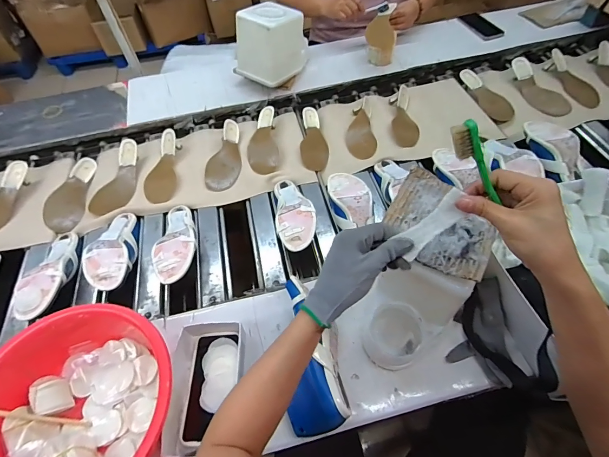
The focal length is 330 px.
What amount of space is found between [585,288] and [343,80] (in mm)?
912

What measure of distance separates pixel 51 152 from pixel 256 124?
63.5 centimetres

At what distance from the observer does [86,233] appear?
80.3cm

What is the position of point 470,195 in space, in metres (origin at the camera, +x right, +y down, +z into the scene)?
(0.171, -0.034, 0.341)

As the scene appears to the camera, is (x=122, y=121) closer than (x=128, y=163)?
No

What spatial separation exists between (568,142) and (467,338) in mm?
571

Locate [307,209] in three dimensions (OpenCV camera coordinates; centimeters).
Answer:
(0.7, -4.2, 71.9)

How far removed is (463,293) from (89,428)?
603 millimetres

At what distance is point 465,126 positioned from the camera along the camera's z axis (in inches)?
11.62

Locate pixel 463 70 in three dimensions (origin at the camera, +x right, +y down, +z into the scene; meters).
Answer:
(0.509, -0.509, 1.064)

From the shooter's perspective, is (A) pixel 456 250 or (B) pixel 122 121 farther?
(B) pixel 122 121

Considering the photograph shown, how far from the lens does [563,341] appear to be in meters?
0.340

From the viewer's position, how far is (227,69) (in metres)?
1.126

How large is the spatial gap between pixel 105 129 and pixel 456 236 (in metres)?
1.022

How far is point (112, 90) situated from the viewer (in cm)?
108.8

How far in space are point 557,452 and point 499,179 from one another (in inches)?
49.80

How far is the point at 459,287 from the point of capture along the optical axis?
0.473m

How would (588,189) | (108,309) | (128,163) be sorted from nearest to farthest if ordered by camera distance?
(108,309)
(588,189)
(128,163)

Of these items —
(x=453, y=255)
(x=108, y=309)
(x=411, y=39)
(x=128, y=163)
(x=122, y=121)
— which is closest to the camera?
(x=453, y=255)

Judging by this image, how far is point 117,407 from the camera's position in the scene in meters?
0.526

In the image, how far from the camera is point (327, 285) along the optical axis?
0.365 metres

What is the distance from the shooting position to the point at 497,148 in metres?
0.816
